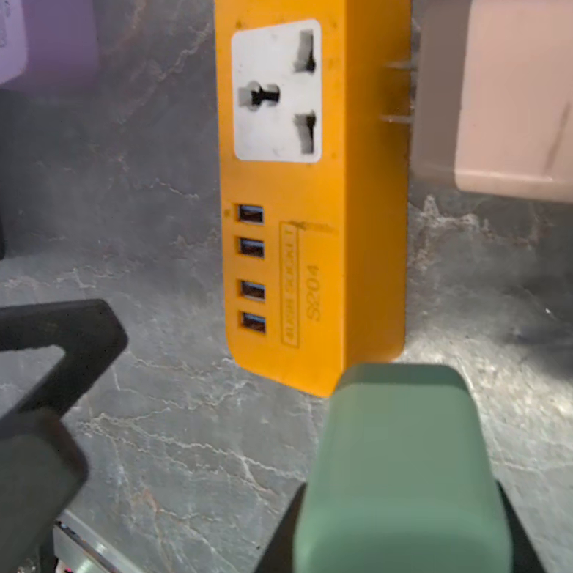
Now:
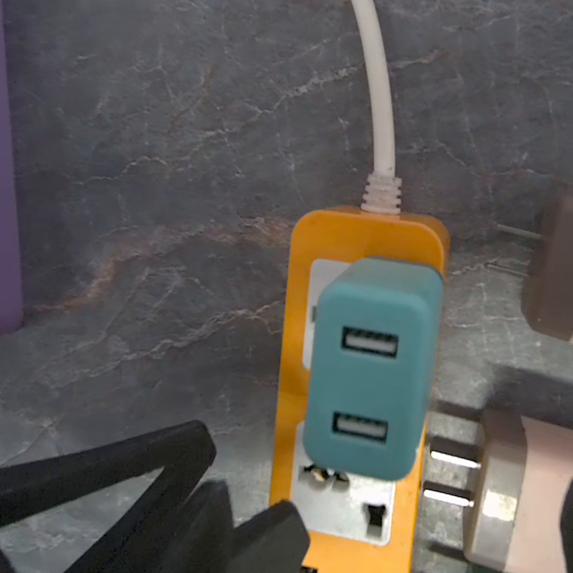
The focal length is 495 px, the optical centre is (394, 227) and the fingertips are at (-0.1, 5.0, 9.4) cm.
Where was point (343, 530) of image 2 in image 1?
[279, 152]
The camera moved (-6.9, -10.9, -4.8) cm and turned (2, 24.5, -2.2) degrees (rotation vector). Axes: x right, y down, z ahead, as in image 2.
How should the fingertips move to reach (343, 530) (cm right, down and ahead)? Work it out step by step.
Same point in image 1: (279, 152)
Lens distortion: small
Without the rotation = (279, 152) rotated by (-2, -24.5, 2.2) degrees = (18, 145)
Shift in y = 145 - 530 = -385 px
Pixels from centre = 145 - 227 = -82 px
Depth = (focal length * move down - pixels from centre * move ahead) / shift = (495 * (-10.9) - (-82) * (-4.8)) / (-385) = (-5395.5 - 393.6) / (-385) = -5789.1 / (-385) = 15.0 cm
Right of the camera ~ -1.6 cm
Down from the camera ~ 8.6 cm
Offset = (right, down, depth) - fingertips = (-1.6, 8.6, 15.0) - (-0.1, 5.0, 9.4) = (-1.5, 3.6, 5.6) cm
If I closed now, would that point be between the fingertips? no
